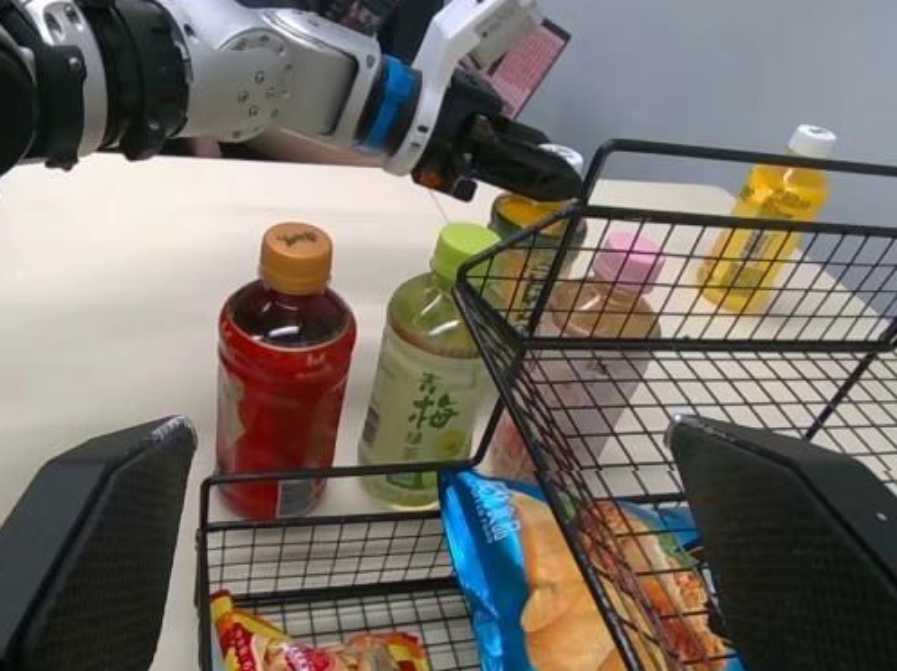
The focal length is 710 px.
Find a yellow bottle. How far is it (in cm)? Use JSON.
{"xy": [782, 190], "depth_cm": 54.8}
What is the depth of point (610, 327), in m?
0.323
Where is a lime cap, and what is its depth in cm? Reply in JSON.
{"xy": [453, 238], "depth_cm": 30.8}
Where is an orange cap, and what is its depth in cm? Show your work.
Location: (296, 248)
Edge pixels: (260, 257), (331, 257)
Size in pixels = 331 - 260 = 71 px
Real size ≈ 2.8 cm
Depth = focal length * real size / size in pixels = 710 * 2.8 / 71 = 28.0 cm
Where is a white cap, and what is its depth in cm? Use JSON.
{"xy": [809, 139], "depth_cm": 54.0}
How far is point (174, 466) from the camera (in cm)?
9.2
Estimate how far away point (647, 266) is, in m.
0.320
